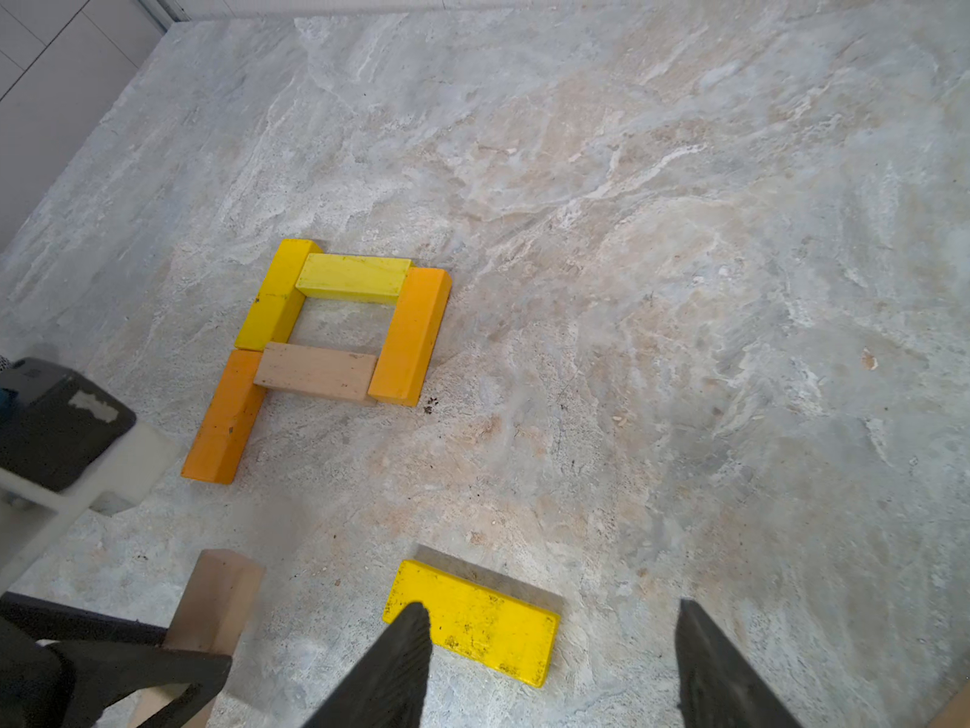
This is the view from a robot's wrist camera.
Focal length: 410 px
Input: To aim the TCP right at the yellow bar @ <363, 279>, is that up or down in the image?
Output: Up.
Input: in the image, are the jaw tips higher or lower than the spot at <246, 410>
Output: Lower.
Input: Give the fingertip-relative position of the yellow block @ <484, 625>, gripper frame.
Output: 33 mm to the left, 109 mm down, 74 mm forward.
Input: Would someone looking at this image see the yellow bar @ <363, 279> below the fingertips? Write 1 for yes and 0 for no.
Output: 0.
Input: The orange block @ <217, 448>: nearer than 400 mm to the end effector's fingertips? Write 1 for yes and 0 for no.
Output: 1
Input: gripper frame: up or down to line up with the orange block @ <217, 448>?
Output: Down.
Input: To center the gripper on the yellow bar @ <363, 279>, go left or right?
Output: Left.
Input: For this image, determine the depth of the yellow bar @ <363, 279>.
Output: 305 mm.
